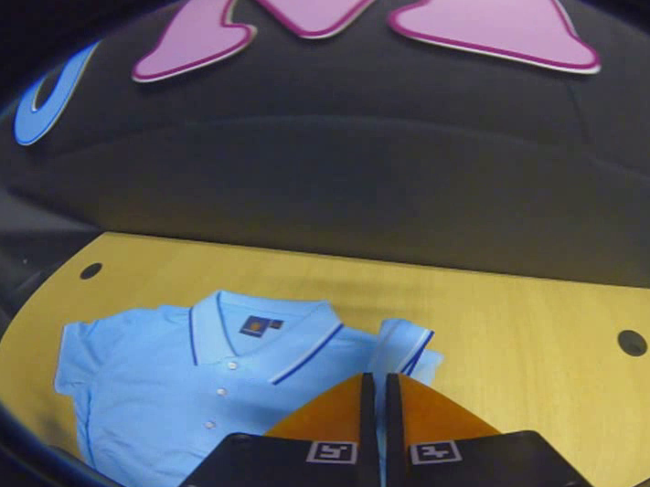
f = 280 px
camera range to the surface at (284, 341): 26.1 centimetres
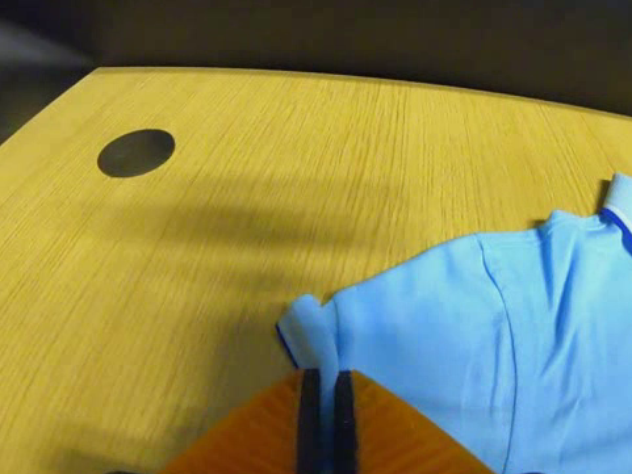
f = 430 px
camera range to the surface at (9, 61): 27.2 centimetres
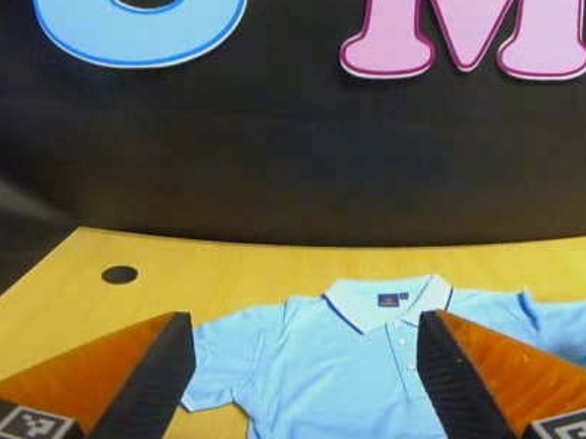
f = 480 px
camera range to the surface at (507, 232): 70.5 centimetres
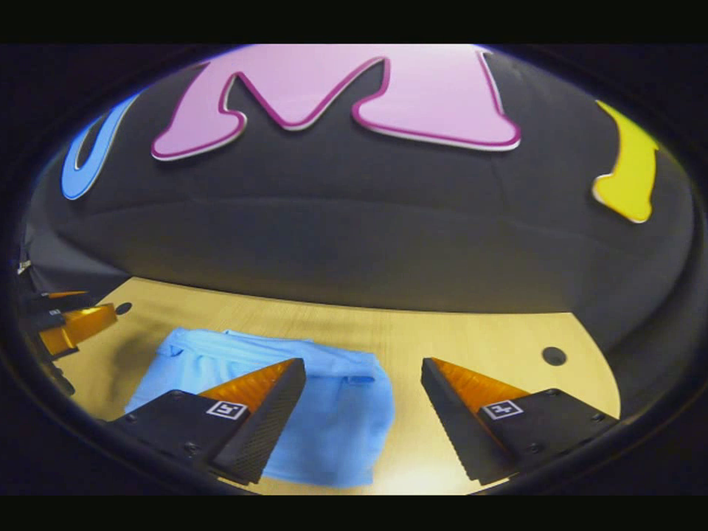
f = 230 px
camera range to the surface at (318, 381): 25.2 centimetres
